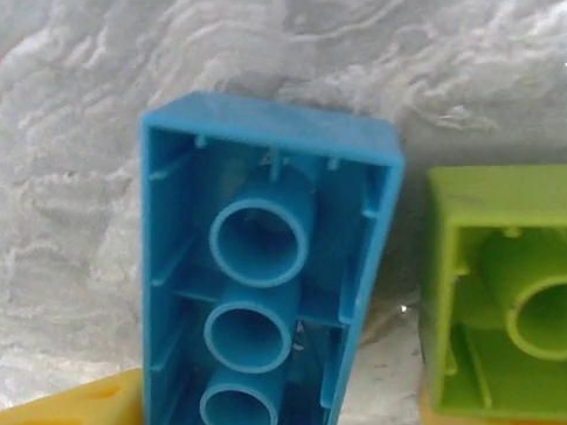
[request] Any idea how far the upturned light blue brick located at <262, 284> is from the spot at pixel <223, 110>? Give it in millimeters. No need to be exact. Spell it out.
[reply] twenty-four millimetres
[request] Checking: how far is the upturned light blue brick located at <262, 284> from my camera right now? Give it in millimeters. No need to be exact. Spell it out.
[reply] sixty-four millimetres
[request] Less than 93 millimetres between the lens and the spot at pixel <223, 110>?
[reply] yep
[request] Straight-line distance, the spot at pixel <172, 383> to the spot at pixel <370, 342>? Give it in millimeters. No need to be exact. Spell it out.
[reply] thirty-eight millimetres
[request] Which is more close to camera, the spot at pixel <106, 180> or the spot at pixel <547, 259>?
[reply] the spot at pixel <547, 259>
